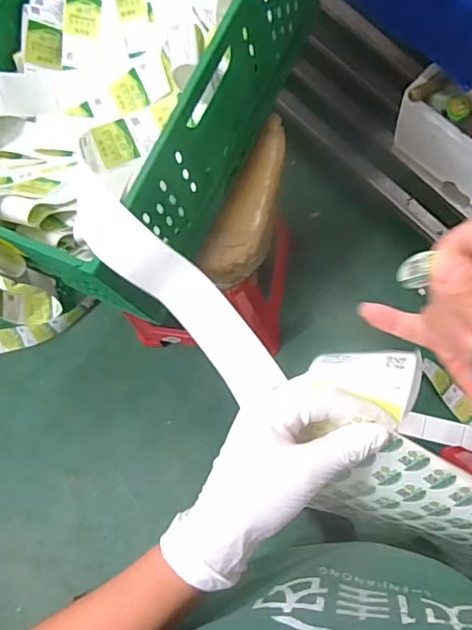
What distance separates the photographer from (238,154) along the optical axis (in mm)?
876

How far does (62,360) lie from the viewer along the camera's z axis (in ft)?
5.453

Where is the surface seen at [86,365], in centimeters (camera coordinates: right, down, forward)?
(-43.7, 16.7, 165.6)

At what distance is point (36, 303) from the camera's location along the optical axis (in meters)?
1.130

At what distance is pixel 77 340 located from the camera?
1.675 meters

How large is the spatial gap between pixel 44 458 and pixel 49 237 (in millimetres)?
1008

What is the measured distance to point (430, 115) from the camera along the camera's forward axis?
1126 mm

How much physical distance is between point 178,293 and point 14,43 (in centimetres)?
55.1

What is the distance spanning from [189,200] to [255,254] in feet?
0.474

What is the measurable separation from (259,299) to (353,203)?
1.584 ft

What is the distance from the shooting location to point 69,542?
5.449 ft

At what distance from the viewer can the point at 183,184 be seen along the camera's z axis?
770mm

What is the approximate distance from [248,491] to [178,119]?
1.789ft

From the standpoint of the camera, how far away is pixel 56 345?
1.664 metres

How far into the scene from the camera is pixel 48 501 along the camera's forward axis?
5.344 ft

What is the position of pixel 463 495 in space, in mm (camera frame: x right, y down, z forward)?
(141, 113, 305)

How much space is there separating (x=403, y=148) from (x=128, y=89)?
66.9 centimetres

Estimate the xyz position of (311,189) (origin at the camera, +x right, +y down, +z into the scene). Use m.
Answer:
(0.231, -0.349, 1.576)
